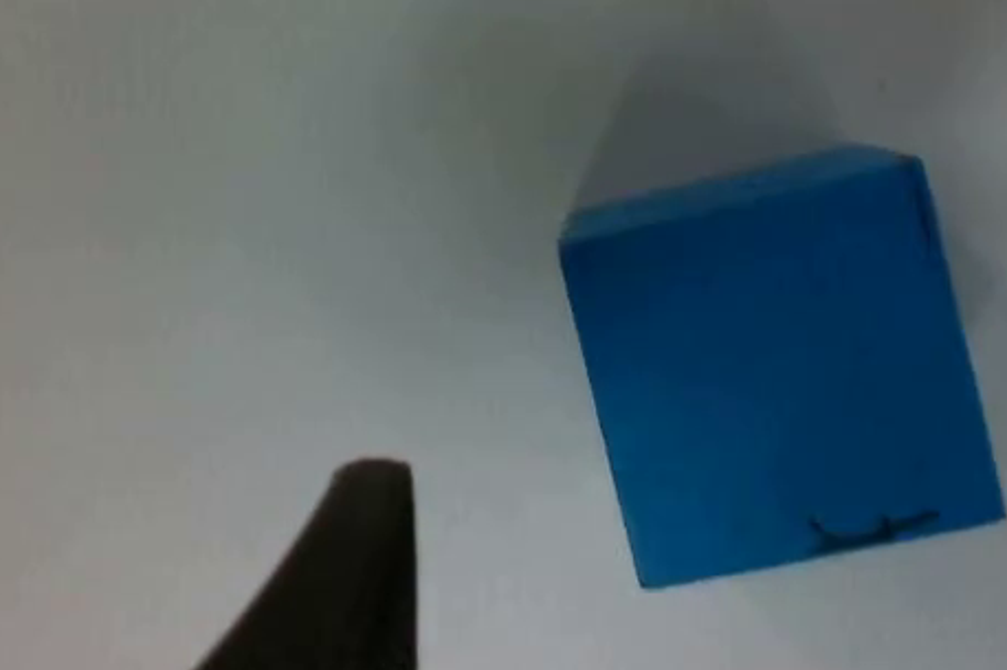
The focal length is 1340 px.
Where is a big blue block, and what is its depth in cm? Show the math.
Location: (779, 363)
Edge pixels: (595, 404), (959, 317)
Apparent size = √((959 - 595)² + (404 - 317)²) = 374 px
True size ≈ 4.9 cm
Depth = focal length × true size / apparent size = 1340 × 4.9 / 374 = 17.6 cm
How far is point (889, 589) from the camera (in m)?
0.23
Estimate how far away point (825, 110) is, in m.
0.23
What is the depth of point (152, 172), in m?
0.24
